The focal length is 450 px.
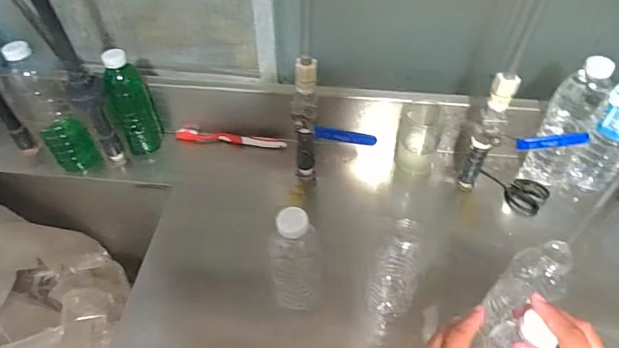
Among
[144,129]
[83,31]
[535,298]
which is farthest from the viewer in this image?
[83,31]

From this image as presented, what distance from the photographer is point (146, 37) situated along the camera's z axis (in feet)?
2.630

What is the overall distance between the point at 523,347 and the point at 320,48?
1.997 feet

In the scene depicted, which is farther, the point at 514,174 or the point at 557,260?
the point at 514,174

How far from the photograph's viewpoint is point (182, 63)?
0.835 metres

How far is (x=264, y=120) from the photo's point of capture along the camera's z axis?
79.3 cm

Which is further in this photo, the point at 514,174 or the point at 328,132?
the point at 514,174

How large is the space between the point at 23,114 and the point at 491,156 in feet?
2.432

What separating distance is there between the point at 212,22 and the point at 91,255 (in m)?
0.481

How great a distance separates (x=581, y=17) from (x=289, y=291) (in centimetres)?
60.1

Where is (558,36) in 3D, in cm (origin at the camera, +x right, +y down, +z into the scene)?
(38.7, -21.3, 70.2)

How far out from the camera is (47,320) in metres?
0.674

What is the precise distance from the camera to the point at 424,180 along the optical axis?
72.8cm

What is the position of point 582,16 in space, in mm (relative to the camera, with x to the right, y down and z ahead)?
(419, -242, 693)

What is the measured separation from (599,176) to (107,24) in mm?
838

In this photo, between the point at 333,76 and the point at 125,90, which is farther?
the point at 333,76

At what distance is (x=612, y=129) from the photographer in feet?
2.031

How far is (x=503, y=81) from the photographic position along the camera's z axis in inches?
21.85

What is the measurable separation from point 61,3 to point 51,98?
21.5 cm

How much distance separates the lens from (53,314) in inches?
26.79

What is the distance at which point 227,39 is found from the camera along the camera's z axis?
789mm

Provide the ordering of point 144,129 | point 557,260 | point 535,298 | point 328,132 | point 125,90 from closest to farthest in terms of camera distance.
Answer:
point 535,298 → point 557,260 → point 328,132 → point 125,90 → point 144,129

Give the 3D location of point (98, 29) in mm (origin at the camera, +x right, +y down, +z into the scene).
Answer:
(-381, -261, 818)
